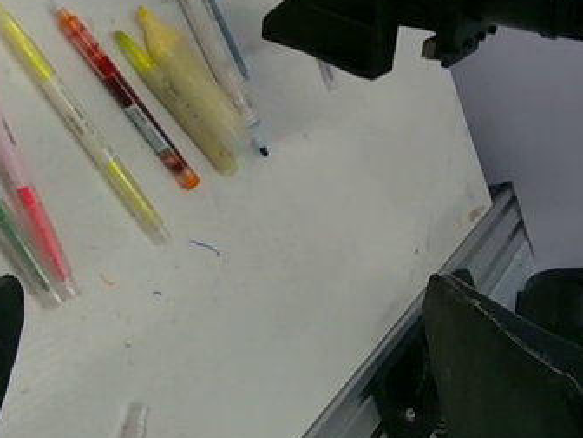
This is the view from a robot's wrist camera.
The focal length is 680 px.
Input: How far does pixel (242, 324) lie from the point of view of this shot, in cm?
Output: approx. 39.5 cm
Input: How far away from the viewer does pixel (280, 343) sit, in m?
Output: approx. 0.421 m
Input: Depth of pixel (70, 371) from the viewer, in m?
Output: approx. 0.300 m
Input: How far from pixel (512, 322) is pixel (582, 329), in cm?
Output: approx. 38.1 cm
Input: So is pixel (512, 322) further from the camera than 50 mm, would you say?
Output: yes
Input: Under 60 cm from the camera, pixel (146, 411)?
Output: yes
